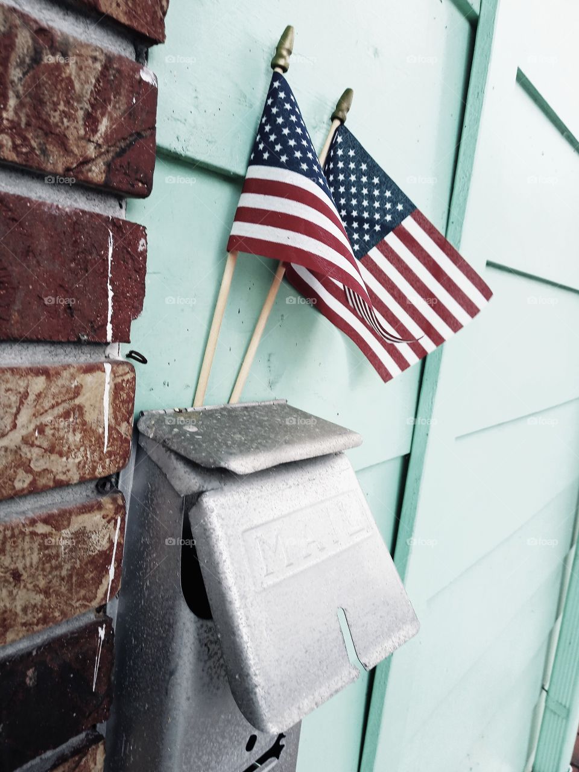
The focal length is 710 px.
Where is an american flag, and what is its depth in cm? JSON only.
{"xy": [390, 267], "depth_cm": 52.7}
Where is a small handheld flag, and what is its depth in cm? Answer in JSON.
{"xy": [294, 202], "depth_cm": 41.4}
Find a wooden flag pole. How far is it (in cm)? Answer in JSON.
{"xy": [230, 262], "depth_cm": 41.7}
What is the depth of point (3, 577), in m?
0.316
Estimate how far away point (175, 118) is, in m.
0.380
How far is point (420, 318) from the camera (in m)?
0.543
